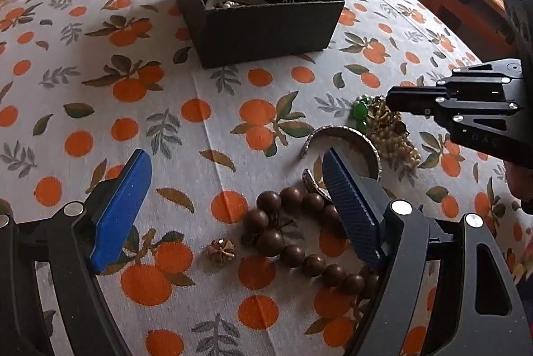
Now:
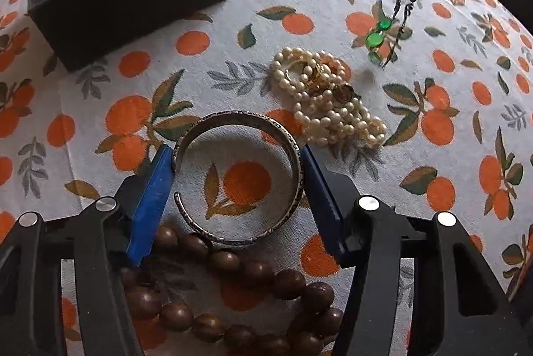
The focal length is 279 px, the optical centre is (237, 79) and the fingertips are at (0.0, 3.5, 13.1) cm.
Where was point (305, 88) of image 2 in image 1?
[377, 121]
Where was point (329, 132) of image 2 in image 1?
[389, 150]
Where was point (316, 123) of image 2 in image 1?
[383, 143]
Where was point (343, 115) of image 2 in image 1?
[399, 141]
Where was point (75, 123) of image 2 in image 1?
[211, 108]
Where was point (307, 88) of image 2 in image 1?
[378, 121]
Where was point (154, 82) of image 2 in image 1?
[277, 94]
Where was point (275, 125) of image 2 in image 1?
[366, 140]
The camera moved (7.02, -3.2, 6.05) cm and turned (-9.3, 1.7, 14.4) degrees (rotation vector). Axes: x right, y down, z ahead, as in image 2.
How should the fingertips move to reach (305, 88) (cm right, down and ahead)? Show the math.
In image 1: (377, 121)
Lens distortion: too large to triangulate
Estimated depth ≈ 14.2 cm
Right of the camera = (x − centre x) × depth ÷ focal length = (305 − 237) × 14.2 ÷ 279 = 3.5 cm
Down from the camera = (y − centre y) × depth ÷ focal length = (88 − 79) × 14.2 ÷ 279 = 0.5 cm
From the fingertips = (right, down, depth) − fingertips = (3.5, 0.5, 14.2) − (0.0, 3.5, 13.1) = (3.5, -3.0, 1.1) cm
Between the fingers? no
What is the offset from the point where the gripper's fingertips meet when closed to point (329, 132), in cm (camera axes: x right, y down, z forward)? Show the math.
In image 1: (389, 150)
Lens distortion: large, but it has little effect on this depth
With the camera's turn undone = (389, 150) rotated by (9.3, -1.7, -14.4) degrees = (383, 66)
Disparity in y = 66 − 132 = -66 px
Pixels from centre = 66 − 79 = -13 px
Depth = (focal length × move down − pixels from centre × move ahead) ÷ disparity = (279 × (-3.2) − (-13) × 6.05) ÷ (-66) = (-892.8 − (-78.65)) ÷ (-66) = -814.15 ÷ (-66) = 12.3 cm
Right of the camera ≈ 4.3 cm
Down from the camera ≈ 2.4 cm
From the fingertips = (right, down, depth) − fingertips = (4.3, 2.4, 12.3) − (0.0, 3.5, 13.1) = (4.3, -1.1, -0.8) cm
Between the fingers? maybe
